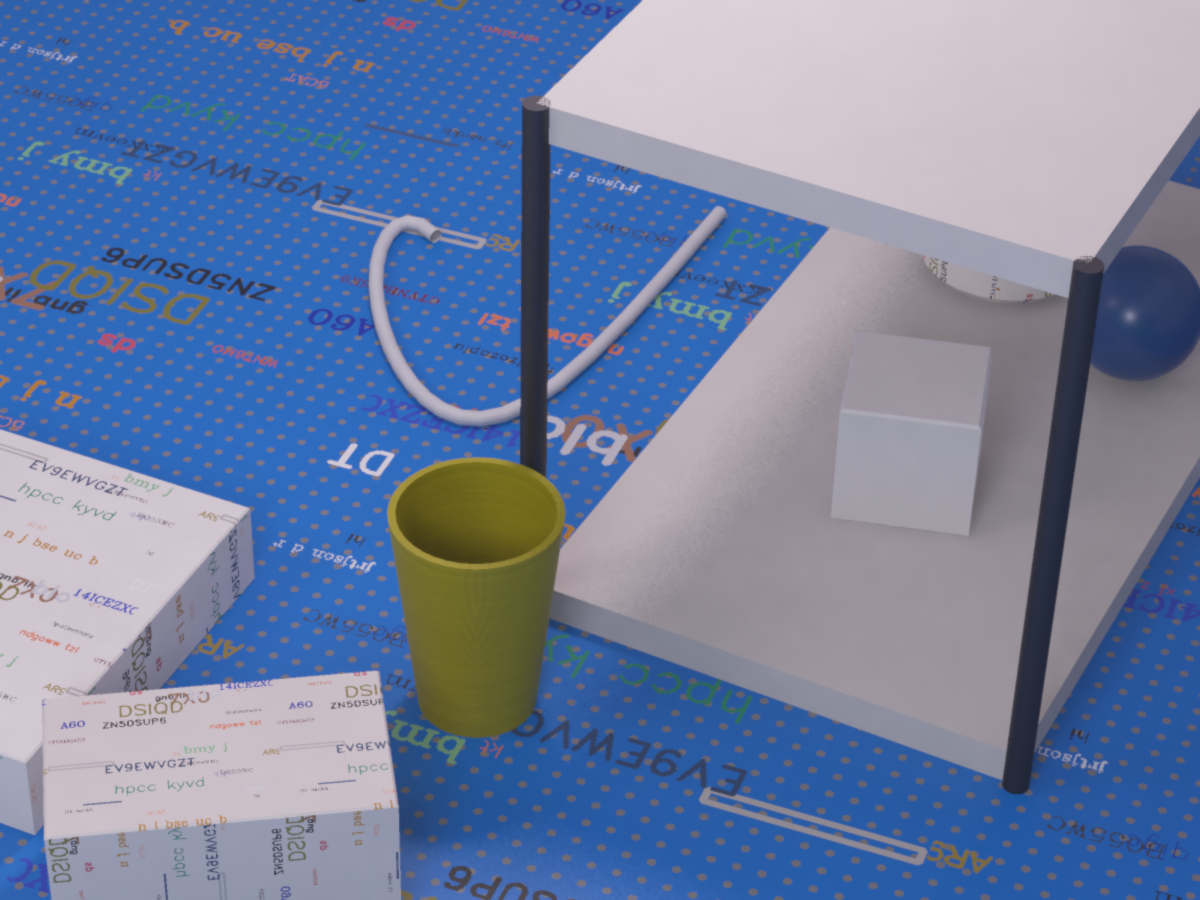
<question>How far away from the viewer does the box @ (222, 793) sit? Tell me briefly.</question>
<answer>Approximately 108.3cm.</answer>
<question>Estimate the distance from the camera to the spot at pixel (1193, 160). Tell me briefly.</question>
<answer>It's 154.9cm away.</answer>
<question>Camera-to-ball @ (1145, 315) range? Tell me briefly.</question>
<answer>Maybe 133.6cm.</answer>
<question>Checking: how far is the box @ (222, 793) from the spot at pixel (868, 518)? Tell me briefly.</question>
<answer>33.1cm or so.</answer>
<question>Work out how far the spot at pixel (1034, 79) is from the camera's viewpoint. Tell me briefly.</question>
<answer>Roughly 114.1cm from the viewpoint.</answer>
<question>Work out whether the spot at pixel (868, 518) or the spot at pixel (923, 146) is the more distant one. Tell me briefly.</question>
<answer>It would be the spot at pixel (868, 518).</answer>
<question>How much distance lies between the spot at pixel (1193, 160) and the cup @ (476, 606), point to point? Tell me briefly.</question>
<answer>Roughly 55.6cm in a straight line.</answer>
